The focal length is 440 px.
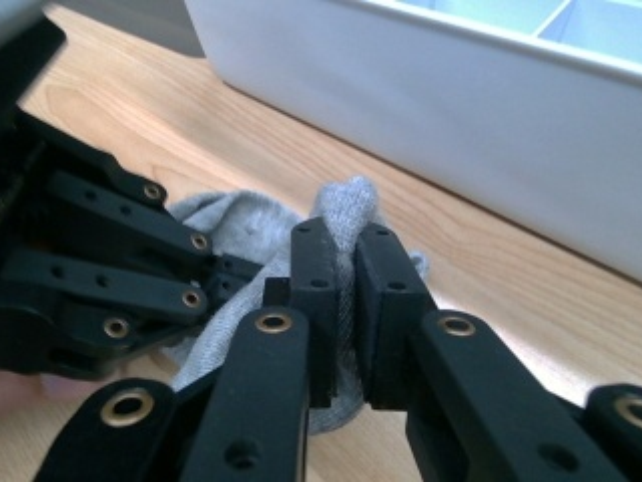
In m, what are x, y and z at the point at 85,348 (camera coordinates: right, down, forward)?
(-0.056, 0.025, 0.101)

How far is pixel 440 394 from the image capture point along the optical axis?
0.203 ft

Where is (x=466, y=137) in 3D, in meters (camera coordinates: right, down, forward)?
(0.053, -0.038, 0.161)

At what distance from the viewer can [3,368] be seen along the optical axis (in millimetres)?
98

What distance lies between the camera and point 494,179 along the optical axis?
0.167m

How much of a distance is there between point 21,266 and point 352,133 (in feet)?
0.483

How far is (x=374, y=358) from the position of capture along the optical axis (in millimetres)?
78

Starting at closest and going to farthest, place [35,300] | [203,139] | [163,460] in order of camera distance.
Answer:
1. [163,460]
2. [35,300]
3. [203,139]

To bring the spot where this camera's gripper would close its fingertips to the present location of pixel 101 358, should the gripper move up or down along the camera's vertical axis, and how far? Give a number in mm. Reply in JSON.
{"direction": "down", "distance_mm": 23}

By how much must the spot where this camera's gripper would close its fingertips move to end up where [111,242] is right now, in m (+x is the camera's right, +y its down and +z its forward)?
(-0.068, -0.006, 0.017)

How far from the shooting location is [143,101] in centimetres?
26.0

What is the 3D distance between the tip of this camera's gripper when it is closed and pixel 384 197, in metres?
0.090

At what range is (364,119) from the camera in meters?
0.193

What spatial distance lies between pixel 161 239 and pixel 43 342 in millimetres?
45

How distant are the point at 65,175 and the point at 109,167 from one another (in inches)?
0.60

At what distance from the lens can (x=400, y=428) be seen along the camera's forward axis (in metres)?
0.141

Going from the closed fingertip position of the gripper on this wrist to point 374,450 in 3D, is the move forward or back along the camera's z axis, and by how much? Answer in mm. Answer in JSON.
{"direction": "forward", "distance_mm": 25}

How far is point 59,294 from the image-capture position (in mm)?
101

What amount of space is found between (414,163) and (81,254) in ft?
0.442

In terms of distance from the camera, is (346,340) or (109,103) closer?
(346,340)

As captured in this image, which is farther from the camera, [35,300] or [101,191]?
[101,191]

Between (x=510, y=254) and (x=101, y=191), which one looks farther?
(x=510, y=254)

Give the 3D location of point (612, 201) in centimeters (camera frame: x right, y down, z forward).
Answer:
(9.2, -1.2, 14.0)

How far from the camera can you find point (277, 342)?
6.3 centimetres

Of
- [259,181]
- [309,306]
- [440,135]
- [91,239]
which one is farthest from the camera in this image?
[259,181]

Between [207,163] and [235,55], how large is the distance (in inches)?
2.34

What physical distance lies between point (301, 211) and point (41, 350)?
0.120 m
